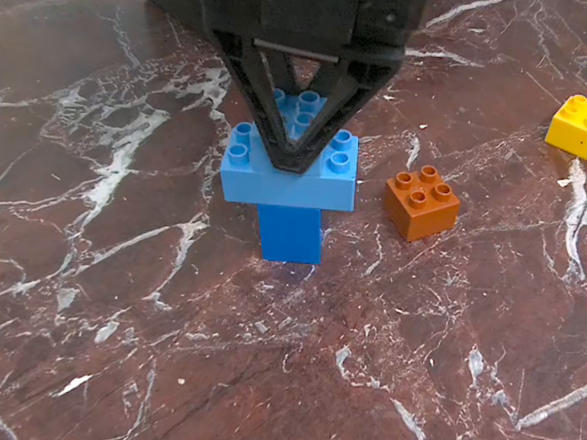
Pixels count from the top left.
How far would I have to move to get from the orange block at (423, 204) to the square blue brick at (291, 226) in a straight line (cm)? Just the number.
7.5
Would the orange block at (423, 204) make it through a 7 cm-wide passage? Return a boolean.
true
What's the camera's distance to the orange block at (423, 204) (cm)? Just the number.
28.3
